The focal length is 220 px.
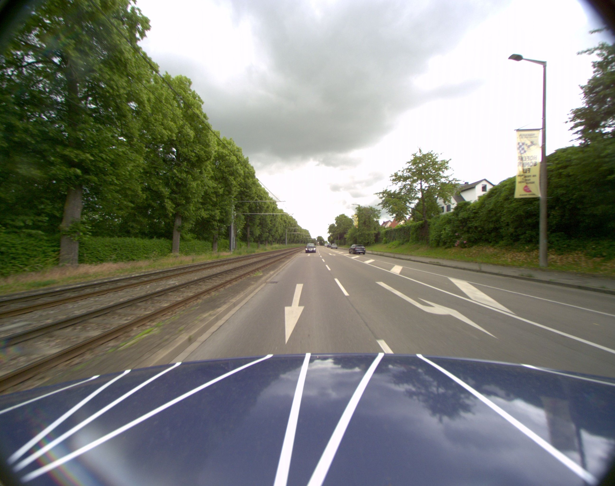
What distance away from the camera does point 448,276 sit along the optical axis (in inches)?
433

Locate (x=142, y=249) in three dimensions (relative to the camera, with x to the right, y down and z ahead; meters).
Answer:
(-11.98, 0.32, 15.61)

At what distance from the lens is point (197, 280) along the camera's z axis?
1081cm

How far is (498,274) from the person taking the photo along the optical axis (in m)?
10.9

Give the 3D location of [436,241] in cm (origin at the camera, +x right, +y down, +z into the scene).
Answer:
(1371, -43, 2319)

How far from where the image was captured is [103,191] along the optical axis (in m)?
10.9

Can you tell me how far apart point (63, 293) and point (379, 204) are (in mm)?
28244

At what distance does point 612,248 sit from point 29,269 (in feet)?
86.4

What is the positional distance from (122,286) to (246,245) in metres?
31.4

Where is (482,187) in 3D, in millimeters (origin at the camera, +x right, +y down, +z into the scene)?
(31056, -10339, 38680)

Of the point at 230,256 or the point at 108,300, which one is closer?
the point at 108,300

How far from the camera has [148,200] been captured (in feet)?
53.4

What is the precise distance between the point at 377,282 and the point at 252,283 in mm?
5059

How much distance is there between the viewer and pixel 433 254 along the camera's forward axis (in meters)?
22.0

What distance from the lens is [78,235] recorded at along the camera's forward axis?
34.3 feet

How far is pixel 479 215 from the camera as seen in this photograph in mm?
17198

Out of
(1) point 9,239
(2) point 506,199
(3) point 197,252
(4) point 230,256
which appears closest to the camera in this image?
(1) point 9,239

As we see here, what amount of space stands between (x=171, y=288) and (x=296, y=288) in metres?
5.27

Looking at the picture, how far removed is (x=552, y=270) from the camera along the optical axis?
10.8 m

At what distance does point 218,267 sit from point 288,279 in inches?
330

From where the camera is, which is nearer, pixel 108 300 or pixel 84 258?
pixel 108 300

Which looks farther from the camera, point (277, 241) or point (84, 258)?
point (277, 241)

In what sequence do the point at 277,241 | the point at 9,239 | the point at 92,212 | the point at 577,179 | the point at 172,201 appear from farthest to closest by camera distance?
the point at 277,241, the point at 172,201, the point at 92,212, the point at 577,179, the point at 9,239
